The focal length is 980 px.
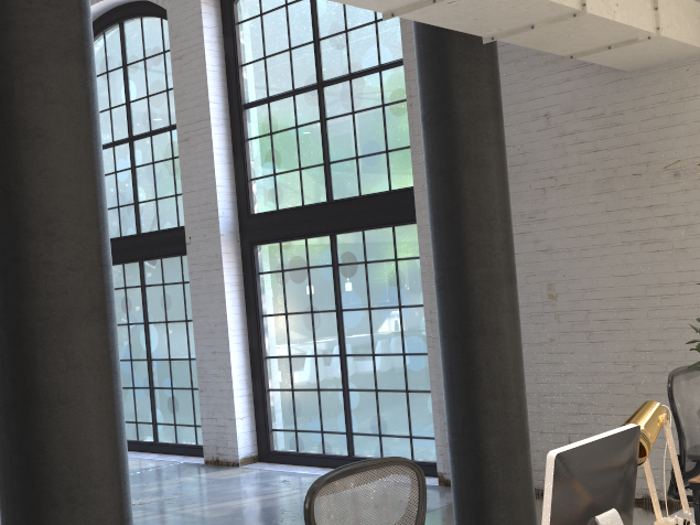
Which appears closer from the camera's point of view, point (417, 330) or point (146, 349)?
point (417, 330)

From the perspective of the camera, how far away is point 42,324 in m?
3.78

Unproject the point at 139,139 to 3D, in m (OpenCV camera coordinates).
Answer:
(-2.40, -1.40, 11.12)

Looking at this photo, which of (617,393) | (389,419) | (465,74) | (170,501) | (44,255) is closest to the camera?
(44,255)

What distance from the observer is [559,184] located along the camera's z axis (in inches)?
285

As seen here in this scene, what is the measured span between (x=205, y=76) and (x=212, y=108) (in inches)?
12.9

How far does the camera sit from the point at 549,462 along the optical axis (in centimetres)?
247

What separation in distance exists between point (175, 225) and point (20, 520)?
7.13 metres

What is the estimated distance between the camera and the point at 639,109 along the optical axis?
6802mm

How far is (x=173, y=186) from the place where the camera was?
35.3ft

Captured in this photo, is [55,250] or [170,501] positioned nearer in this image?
[55,250]

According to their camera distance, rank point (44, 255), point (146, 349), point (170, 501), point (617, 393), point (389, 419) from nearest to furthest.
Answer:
point (44, 255), point (617, 393), point (170, 501), point (389, 419), point (146, 349)

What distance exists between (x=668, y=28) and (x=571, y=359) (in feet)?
8.13

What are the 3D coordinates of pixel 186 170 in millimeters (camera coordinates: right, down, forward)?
(-1685, -949, 10082)

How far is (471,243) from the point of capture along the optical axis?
20.0 ft

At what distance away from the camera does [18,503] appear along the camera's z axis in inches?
149

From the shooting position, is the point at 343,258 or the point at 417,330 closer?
the point at 417,330

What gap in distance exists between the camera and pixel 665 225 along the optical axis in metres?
6.71

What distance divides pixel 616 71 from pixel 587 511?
4.93 metres

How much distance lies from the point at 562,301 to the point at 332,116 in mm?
3054

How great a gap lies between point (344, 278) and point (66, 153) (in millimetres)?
5383

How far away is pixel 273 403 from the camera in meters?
9.80

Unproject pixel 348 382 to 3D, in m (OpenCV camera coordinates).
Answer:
(-0.01, 1.12, 9.11)
